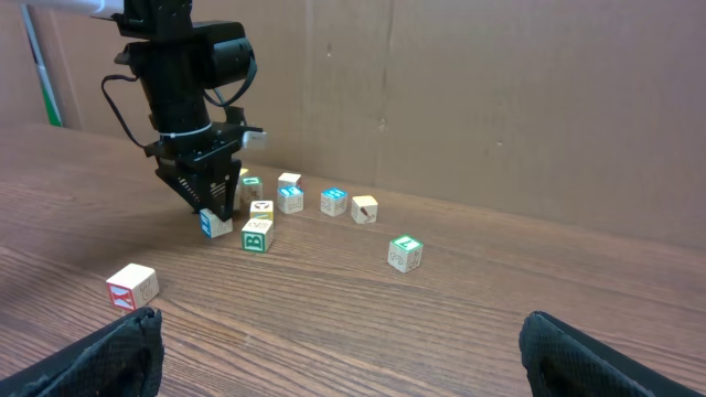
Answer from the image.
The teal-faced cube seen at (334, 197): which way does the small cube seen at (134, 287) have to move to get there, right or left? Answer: Right
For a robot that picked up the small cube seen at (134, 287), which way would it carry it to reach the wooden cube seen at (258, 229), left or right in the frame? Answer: Right
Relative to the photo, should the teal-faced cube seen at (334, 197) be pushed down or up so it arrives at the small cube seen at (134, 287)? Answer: Down
